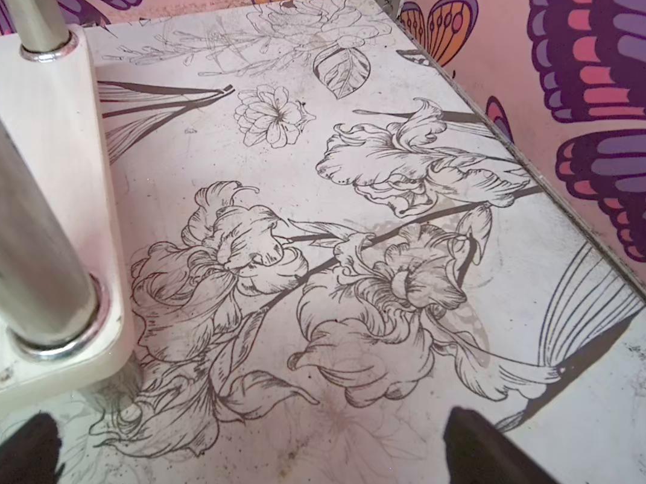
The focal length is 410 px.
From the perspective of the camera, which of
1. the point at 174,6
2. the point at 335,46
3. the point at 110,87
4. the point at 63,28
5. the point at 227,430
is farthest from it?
the point at 174,6

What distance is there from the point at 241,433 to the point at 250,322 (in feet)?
0.148

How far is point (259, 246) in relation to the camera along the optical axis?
0.220m

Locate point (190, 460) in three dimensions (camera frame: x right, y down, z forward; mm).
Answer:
(-53, 80, 161)

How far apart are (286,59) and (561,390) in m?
0.266

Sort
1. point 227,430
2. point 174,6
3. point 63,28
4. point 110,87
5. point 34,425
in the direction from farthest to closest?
1. point 174,6
2. point 110,87
3. point 63,28
4. point 227,430
5. point 34,425

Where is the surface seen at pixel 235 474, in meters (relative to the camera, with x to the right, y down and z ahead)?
(-0.035, 0.084, 0.162)

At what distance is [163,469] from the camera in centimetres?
15.8

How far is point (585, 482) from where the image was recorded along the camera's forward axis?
183 millimetres

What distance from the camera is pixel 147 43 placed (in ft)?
1.037

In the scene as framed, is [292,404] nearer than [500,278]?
Yes

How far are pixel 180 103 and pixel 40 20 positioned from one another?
0.344 feet

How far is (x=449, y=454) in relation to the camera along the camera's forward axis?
10.8cm

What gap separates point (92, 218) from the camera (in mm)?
140

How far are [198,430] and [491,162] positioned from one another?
8.91 inches

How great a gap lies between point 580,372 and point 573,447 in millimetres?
33

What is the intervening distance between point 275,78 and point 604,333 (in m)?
0.245

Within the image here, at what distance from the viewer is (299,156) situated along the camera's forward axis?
26.3 cm

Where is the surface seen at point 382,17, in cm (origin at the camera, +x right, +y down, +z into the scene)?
(5.2, -19.2, 37.1)

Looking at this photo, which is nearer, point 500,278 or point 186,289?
point 186,289

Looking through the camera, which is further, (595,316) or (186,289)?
(595,316)

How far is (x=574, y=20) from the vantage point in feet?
0.928

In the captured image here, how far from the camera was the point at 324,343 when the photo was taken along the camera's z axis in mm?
196
